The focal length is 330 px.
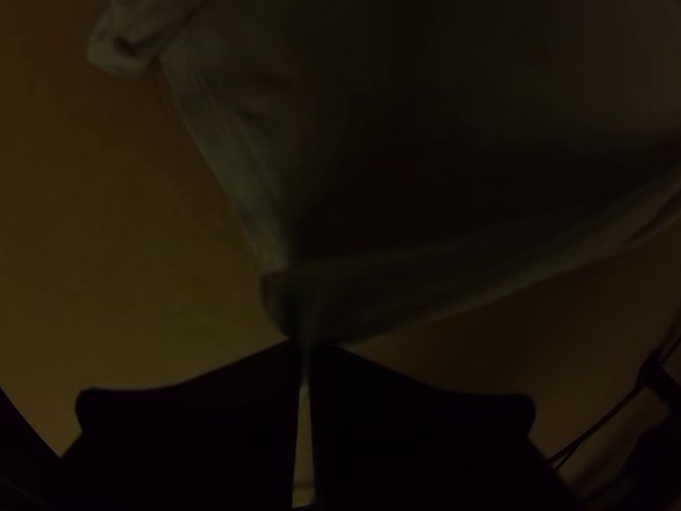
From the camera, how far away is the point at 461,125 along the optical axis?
14.1 cm

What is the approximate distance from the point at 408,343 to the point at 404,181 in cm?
8.6

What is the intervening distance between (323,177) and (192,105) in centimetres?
6.9

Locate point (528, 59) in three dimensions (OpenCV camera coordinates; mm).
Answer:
(106, -106, 133)

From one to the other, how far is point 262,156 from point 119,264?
9.5 cm

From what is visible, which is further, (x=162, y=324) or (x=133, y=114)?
(x=162, y=324)

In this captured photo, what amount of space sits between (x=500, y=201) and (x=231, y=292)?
140mm

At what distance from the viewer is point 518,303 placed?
0.570ft

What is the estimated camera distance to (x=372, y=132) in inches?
5.44

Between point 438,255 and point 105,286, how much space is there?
0.567ft

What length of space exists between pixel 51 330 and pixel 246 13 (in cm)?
22.3

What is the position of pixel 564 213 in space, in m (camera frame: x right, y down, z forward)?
(0.122, -0.023, 0.145)

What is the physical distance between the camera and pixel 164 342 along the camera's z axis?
6.21 inches

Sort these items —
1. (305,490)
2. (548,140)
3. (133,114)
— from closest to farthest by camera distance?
(133,114) < (548,140) < (305,490)

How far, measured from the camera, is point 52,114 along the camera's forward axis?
114 mm

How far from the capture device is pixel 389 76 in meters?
0.131

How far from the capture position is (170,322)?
15.5 centimetres

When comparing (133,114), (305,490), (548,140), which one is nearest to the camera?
(133,114)

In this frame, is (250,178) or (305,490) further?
(305,490)

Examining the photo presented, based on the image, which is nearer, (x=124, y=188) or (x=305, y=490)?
(x=124, y=188)

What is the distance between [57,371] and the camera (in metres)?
0.157

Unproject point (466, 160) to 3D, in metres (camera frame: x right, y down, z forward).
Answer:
(0.062, -0.046, 0.147)

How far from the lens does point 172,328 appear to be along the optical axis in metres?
0.156
